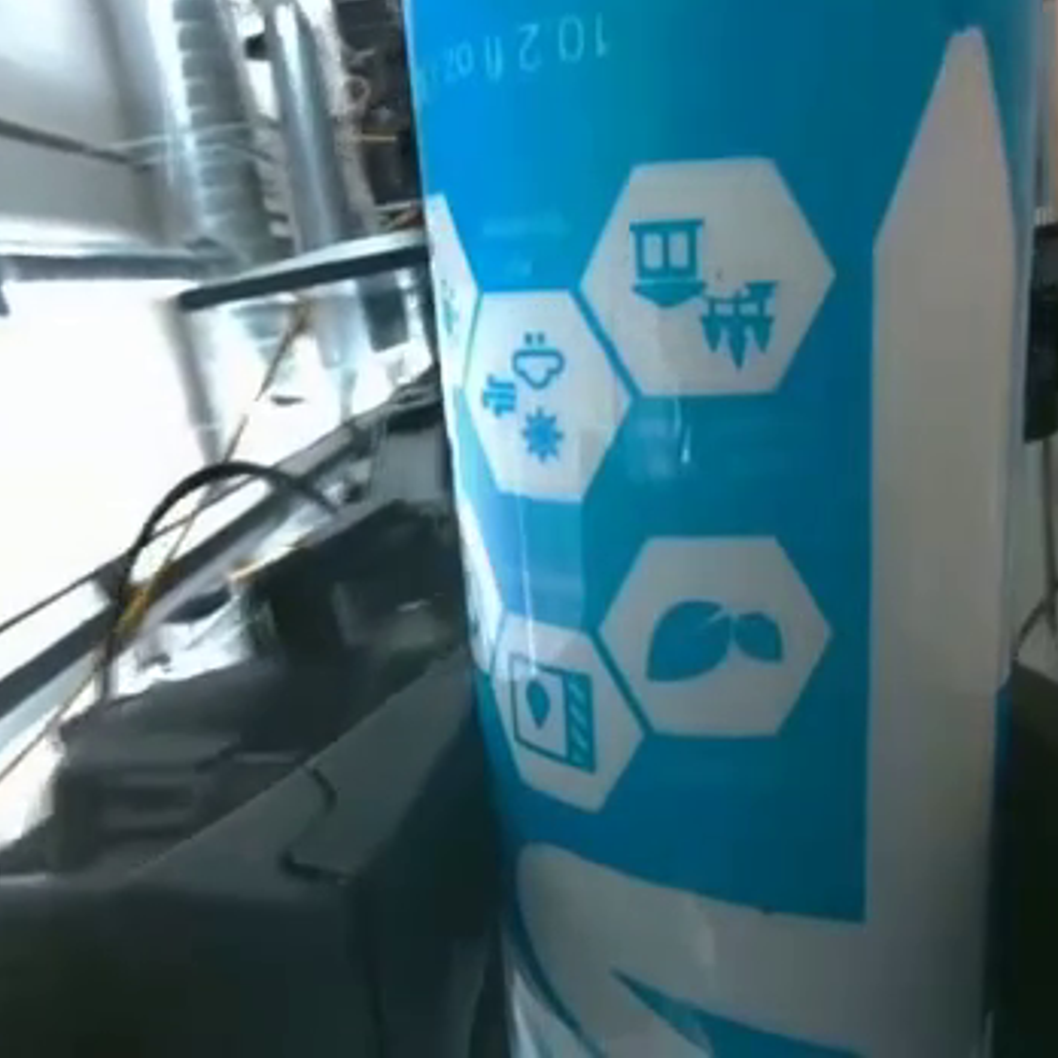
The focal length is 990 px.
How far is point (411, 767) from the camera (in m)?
0.07
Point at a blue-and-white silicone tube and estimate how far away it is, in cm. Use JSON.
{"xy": [728, 135], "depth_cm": 6.2}
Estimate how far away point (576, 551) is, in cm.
7.1
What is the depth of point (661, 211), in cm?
6.3
